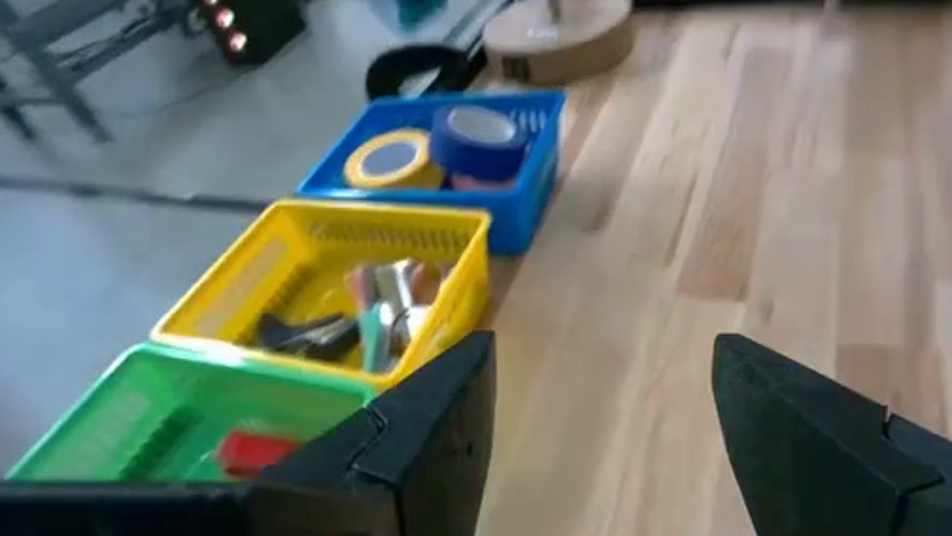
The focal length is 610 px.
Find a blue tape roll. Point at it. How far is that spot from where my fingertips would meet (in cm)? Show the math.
Where the fingertips would meet: at (609, 373), depth ~ 11.0 cm
Blue tape roll: at (478, 138), depth ~ 38.0 cm
Ahead = object depth - fingertip depth = 38.0 - 11.0 = 27.0 cm
Right of the fingertips ~ -5.6 cm
Down from the fingertips ~ -9.8 cm
Total distance = sqrt(ahead**2 + right**2 + down**2) = sqrt(27.0**2 + (-5.6)**2 + (-9.8)**2) = 29.3 cm
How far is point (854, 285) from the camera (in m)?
0.317
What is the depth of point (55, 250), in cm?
213.0
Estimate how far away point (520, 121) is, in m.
0.415
